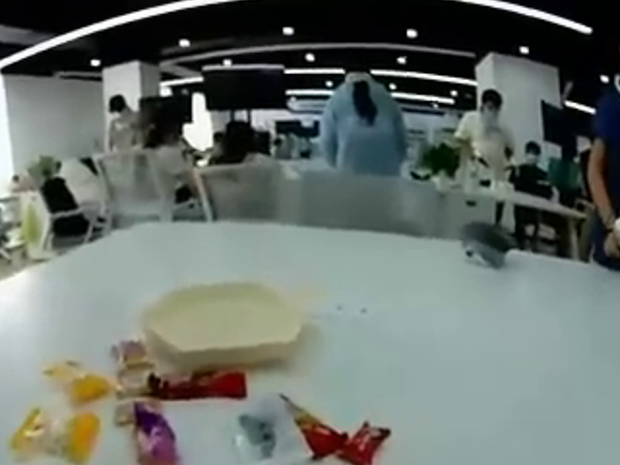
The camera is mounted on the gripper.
How much depth separates the cream hexagonal container located at (221, 320) from the point at (12, 136)?
A. 2.79 m
B. 5.48 m
C. 3.91 m
Answer:
C.
How much depth separates the point at (192, 237) from the point at (30, 138)?
A. 1.98 m
B. 3.68 m
Answer:
B.
How much depth separates the point at (245, 216) from the point at (493, 51)?
A. 3.00 m
B. 1.91 m
Answer:
A.
How much depth separates the point at (434, 332) from the point at (512, 148)?
A. 3.37 m
B. 5.03 m
Answer:
A.
